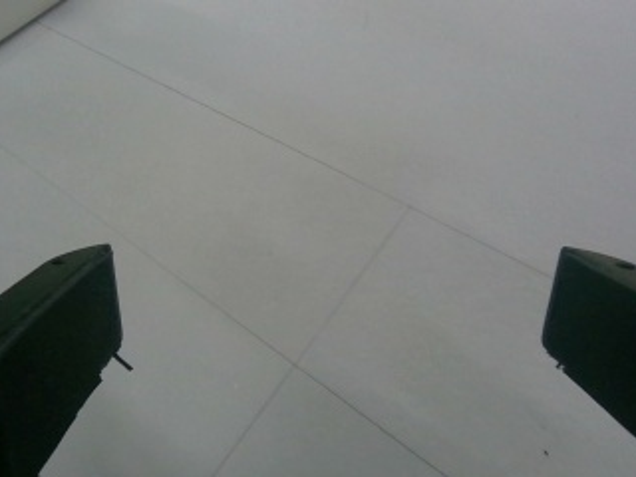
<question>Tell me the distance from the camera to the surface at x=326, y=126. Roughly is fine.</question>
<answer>approx. 242 millimetres</answer>
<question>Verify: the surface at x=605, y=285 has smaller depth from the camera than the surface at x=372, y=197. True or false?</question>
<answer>true</answer>
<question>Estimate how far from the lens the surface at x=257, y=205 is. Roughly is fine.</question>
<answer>approx. 220 millimetres</answer>
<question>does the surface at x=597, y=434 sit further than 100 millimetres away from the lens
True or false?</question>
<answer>true</answer>
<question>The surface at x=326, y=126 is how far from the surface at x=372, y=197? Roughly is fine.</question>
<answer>approx. 54 millimetres</answer>
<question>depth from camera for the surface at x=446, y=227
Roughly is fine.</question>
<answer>approx. 205 millimetres</answer>
